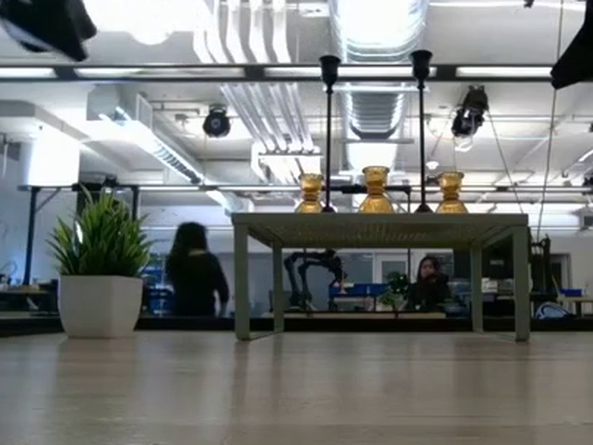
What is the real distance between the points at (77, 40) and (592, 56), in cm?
48.2
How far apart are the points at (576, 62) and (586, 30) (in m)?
0.033
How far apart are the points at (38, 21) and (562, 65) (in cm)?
49.1
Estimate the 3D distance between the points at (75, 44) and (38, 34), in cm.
3.0
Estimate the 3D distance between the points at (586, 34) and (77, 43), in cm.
48.2
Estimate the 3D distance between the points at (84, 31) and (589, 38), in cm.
49.5
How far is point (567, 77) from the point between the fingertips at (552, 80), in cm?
2.1
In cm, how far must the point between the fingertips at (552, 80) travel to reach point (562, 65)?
2.3
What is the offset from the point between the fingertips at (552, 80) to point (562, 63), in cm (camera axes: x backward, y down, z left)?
2.2, -1.0, -0.2
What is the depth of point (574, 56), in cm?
51.5
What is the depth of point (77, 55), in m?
0.351
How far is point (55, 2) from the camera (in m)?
0.366
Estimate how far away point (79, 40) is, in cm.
35.3
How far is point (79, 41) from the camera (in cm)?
35.3
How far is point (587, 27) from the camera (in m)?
0.506
